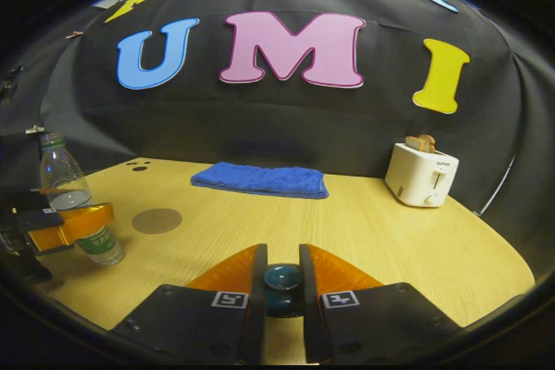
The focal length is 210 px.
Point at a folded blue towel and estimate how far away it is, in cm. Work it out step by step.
Location: (259, 180)
Edge pixels: (195, 174), (325, 185)
Span in pixels = sqrt((325 - 195)**2 + (185 - 174)**2) = 130 px
Real span ~ 36.4 cm
Distance from the camera = focal length * real span / span in pixels = 210 * 36.4 / 130 = 58.8 cm
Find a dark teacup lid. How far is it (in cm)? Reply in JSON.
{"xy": [283, 296], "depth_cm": 9.1}
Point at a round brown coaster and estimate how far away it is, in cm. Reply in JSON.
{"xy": [157, 220], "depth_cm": 34.8}
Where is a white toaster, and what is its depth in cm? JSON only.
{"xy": [421, 176], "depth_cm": 41.5}
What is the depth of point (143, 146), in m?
0.683
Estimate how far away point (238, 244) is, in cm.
31.1
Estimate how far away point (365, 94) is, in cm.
51.0
